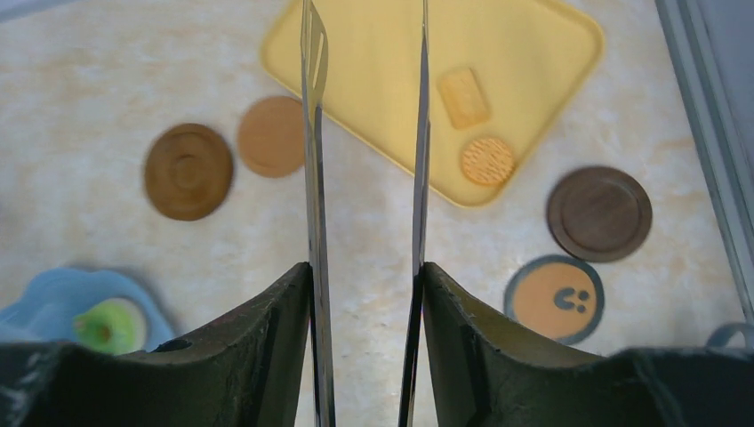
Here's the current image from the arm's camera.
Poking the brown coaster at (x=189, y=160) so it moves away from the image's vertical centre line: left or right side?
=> Right
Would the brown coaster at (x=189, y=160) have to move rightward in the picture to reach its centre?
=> Yes
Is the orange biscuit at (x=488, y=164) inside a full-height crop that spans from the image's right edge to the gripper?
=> Yes
